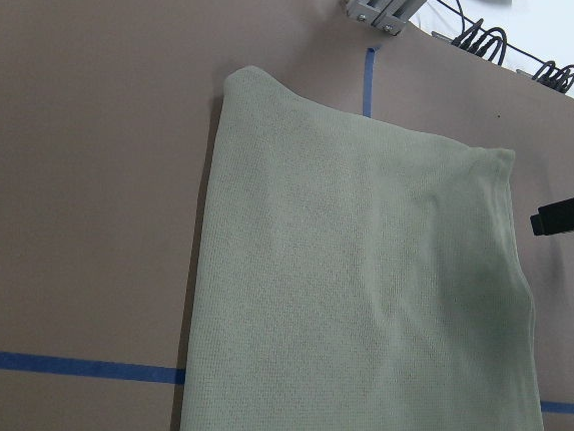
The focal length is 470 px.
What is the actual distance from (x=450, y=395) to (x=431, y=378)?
23mm

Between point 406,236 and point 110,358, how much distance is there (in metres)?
0.276

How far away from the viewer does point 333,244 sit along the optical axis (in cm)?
40.7

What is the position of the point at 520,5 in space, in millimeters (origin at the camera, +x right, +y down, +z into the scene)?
(427, -384, 840)

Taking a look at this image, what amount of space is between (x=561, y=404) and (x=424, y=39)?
418mm

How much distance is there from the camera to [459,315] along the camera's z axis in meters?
0.436

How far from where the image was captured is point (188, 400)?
319 millimetres

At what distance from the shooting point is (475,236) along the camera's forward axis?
1.571 ft

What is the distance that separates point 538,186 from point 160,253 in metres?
0.444

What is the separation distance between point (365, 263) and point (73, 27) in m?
0.309

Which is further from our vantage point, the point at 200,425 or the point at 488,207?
the point at 488,207

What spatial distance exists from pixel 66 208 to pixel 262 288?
153 mm

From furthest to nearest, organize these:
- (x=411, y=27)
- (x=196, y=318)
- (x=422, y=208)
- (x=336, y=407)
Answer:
(x=411, y=27) > (x=422, y=208) > (x=336, y=407) > (x=196, y=318)

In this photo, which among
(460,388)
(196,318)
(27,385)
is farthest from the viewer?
(460,388)

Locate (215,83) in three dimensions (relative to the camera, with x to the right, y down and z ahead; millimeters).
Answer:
(-62, -116, 409)

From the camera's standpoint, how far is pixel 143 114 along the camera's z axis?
372 mm

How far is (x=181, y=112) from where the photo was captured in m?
0.387

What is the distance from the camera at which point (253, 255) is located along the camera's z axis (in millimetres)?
372

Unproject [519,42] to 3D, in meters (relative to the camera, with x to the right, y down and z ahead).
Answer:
(0.405, -0.301, 0.801)

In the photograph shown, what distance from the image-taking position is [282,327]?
363 mm

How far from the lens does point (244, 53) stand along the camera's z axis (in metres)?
0.431

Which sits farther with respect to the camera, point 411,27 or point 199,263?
point 411,27

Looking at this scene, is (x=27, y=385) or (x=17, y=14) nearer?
(x=27, y=385)
